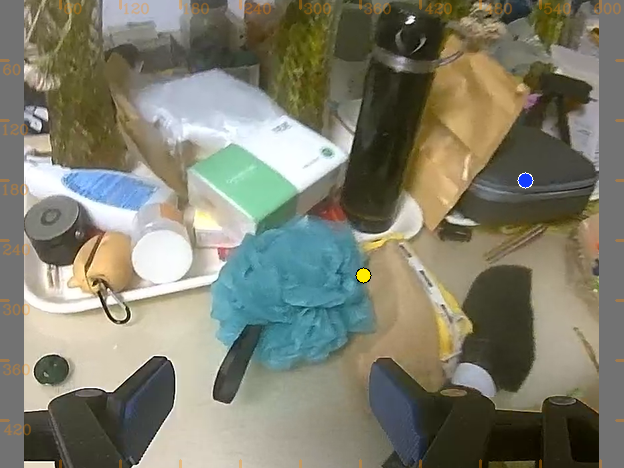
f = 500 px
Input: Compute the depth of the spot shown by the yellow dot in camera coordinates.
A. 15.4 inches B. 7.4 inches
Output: A. 15.4 inches
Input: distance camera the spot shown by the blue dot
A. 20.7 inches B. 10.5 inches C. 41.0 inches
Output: A. 20.7 inches
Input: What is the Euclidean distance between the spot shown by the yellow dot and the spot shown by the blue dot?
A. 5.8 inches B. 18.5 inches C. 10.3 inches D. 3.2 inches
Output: C. 10.3 inches
